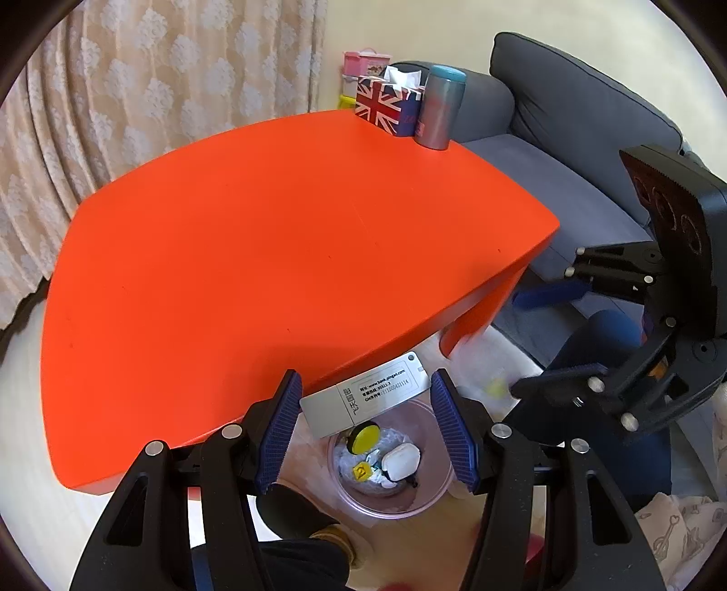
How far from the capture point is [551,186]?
53.8cm

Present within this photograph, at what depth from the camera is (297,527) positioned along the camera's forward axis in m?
0.405

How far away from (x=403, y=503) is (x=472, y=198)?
55.2cm

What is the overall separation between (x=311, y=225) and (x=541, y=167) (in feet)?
2.390

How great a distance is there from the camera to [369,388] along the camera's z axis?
118 millimetres

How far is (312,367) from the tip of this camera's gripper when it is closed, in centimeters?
7.3

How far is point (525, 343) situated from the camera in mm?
739

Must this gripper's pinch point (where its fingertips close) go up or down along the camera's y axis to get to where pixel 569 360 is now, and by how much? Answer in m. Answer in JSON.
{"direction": "down", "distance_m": 0.033}

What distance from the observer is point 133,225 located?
26.0 centimetres

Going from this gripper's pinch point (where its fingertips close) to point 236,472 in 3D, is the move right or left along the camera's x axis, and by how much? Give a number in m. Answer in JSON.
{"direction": "left", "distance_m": 0.035}

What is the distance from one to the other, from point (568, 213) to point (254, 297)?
0.629 meters

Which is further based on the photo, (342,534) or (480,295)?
(342,534)

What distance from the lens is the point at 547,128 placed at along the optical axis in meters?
0.675

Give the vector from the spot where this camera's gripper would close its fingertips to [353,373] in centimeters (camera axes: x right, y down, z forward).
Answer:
(-1.0, 1.4, 7.7)

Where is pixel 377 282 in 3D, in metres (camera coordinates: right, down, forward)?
(0.009, -0.022, 0.244)

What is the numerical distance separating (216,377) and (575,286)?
261 millimetres

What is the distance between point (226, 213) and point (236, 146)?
0.215 m

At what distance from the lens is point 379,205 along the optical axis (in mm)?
311

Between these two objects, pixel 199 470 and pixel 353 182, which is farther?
pixel 353 182

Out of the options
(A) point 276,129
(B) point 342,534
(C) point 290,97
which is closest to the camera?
(B) point 342,534

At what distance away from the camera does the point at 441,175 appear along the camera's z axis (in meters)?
0.380

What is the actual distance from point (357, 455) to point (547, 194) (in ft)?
2.335

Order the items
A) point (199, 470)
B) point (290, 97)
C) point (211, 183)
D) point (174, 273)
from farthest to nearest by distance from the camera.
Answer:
point (290, 97) → point (211, 183) → point (174, 273) → point (199, 470)

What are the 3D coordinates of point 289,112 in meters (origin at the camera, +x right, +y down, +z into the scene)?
(-0.397, -1.002, 1.136)

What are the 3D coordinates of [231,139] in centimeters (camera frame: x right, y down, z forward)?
(-25.0, -31.2, 40.5)

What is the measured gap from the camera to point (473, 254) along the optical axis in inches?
11.06

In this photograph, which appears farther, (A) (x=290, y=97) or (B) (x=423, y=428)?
(A) (x=290, y=97)
